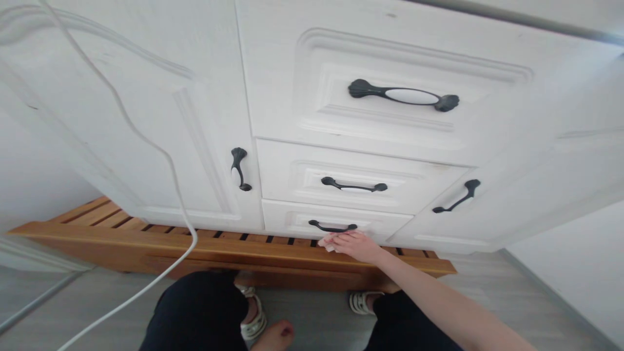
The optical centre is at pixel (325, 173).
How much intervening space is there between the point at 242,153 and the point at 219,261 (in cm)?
54.3

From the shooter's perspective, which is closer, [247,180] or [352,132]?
[352,132]

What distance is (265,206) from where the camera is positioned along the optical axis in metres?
0.393

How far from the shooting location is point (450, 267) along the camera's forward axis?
1.743ft

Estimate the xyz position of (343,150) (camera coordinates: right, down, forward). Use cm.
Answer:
(3.1, -5.2, 25.5)

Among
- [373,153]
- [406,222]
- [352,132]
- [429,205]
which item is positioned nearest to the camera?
[352,132]

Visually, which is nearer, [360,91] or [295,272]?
[360,91]

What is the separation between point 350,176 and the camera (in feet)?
0.996

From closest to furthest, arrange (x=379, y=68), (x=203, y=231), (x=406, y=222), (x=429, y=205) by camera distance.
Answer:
(x=379, y=68), (x=429, y=205), (x=406, y=222), (x=203, y=231)

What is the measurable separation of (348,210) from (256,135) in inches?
12.25

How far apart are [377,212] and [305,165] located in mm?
260

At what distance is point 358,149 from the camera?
253 millimetres

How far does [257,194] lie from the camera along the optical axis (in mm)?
365

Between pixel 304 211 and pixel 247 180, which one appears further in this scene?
pixel 304 211

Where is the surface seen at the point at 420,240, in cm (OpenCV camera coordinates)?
(31.9, 30.2, 50.7)

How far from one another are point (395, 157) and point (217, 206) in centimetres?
46.3

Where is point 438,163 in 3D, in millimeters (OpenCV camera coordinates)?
(208, -22, 278)

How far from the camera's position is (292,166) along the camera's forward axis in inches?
11.46

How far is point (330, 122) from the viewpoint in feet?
0.708

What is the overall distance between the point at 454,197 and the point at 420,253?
1.403 feet

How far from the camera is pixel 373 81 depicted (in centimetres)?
17.8

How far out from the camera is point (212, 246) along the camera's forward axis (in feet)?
1.637

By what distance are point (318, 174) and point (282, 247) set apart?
0.433 metres
